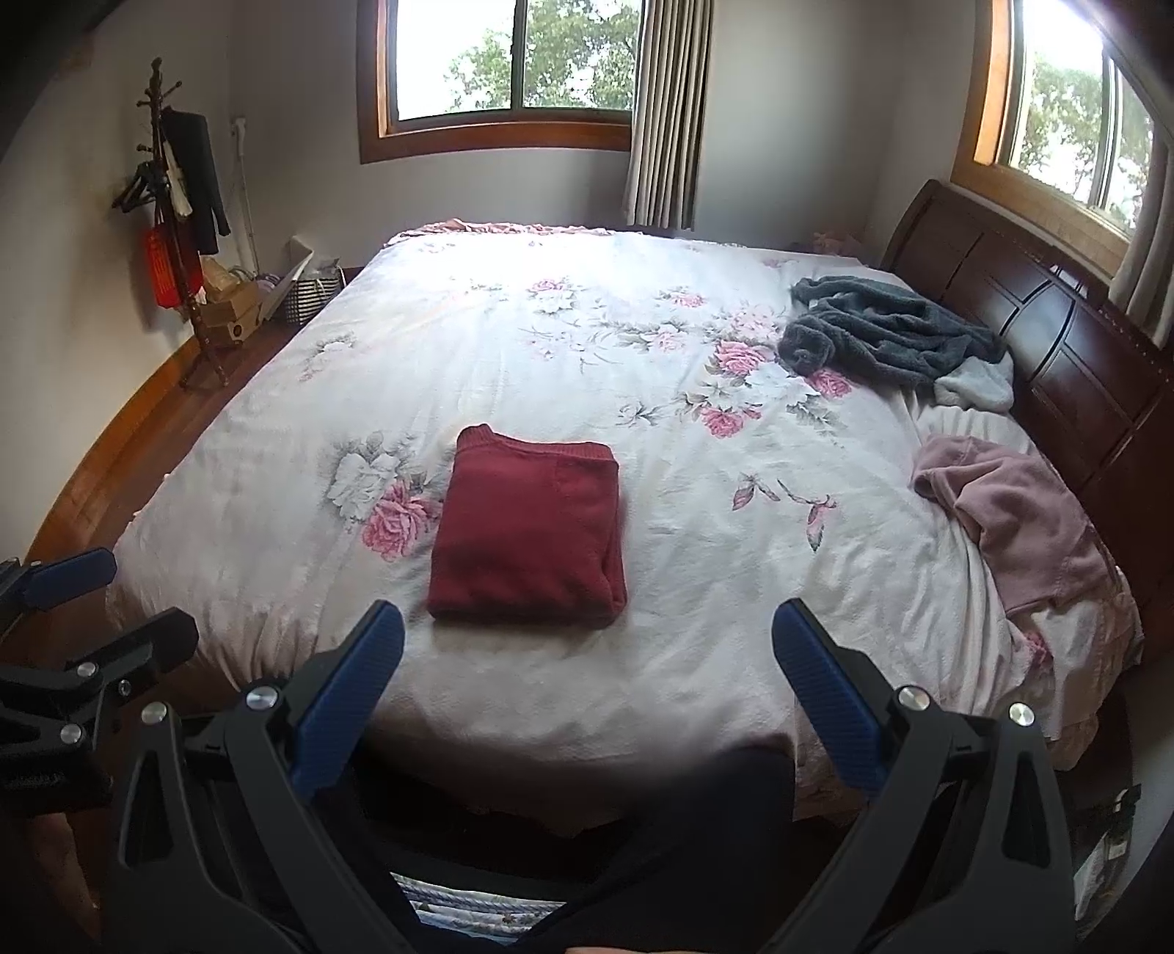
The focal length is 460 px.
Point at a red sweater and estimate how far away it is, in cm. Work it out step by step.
Location: (527, 534)
Edges: (441, 520), (619, 533)
Span in pixels = sqrt((619 - 441)^2 + (533 - 520)^2) = 178 px
Physical span: about 24.1 cm
Distance from the camera = focal length * physical span / span in pixels = 460 * 24.1 / 178 = 62.3 cm
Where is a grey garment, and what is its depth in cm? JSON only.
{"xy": [878, 332], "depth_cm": 89.4}
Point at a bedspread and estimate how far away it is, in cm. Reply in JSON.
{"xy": [764, 485], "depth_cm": 67.2}
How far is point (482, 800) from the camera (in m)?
0.582
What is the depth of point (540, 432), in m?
0.766
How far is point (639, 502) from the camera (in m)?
0.658
